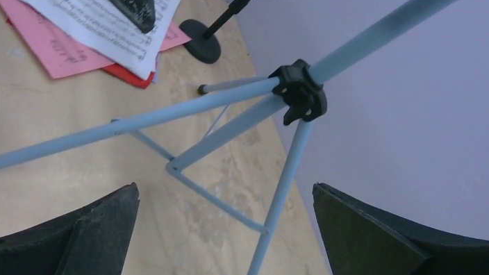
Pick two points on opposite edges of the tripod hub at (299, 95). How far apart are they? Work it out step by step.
Actual size ~ 5.6 cm
Endpoints: (288, 64), (308, 121)
Size in the image = sqrt((308 - 288)**2 + (121 - 64)**2) = 60 px
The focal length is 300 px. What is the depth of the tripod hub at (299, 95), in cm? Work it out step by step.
Distance = focal length * actual size / size in the image = 300 * 5.6 / 60 = 28.0 cm
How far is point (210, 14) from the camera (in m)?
0.757
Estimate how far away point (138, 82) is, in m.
0.480
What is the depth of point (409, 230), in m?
0.079
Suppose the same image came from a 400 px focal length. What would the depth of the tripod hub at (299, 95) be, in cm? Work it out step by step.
Distance = focal length * actual size / size in the image = 400 * 5.6 / 60 = 37.3 cm
